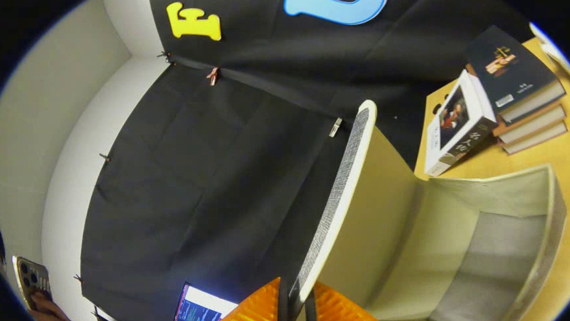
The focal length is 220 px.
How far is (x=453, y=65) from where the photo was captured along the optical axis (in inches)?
19.14

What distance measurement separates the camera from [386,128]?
96.4 centimetres

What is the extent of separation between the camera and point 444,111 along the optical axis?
1.459 ft

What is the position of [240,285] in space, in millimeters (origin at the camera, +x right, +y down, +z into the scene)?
(-222, 656, 835)

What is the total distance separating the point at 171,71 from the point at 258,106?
2.307 feet

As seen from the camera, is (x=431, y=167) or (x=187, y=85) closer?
(x=431, y=167)

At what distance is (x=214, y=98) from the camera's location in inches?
43.03

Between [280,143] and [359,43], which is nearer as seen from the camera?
[359,43]

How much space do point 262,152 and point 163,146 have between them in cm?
53.5

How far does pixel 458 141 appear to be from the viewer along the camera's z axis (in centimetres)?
33.1

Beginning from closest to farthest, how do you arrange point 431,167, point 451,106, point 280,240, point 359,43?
point 451,106 < point 431,167 < point 359,43 < point 280,240

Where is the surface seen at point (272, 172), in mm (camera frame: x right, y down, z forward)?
(-59, 63, 985)

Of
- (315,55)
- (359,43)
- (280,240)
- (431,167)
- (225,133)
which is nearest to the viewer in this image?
(431,167)

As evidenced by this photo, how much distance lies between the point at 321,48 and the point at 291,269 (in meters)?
1.08

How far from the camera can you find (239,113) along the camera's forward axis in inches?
42.01

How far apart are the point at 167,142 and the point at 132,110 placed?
1.408 ft

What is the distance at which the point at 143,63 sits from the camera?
3.898ft

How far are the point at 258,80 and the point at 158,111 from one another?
600mm

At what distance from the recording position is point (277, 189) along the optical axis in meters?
0.96

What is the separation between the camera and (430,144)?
515 millimetres

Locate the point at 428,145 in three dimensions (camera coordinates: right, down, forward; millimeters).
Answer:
(409, -65, 528)

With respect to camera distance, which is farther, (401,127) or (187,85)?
(187,85)

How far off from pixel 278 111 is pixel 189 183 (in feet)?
1.96
